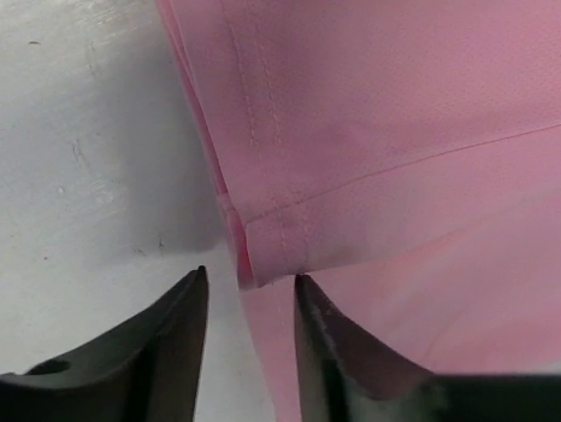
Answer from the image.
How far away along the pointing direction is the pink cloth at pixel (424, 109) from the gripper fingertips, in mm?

37 mm

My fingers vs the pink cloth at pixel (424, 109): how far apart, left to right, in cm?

right by 5 cm

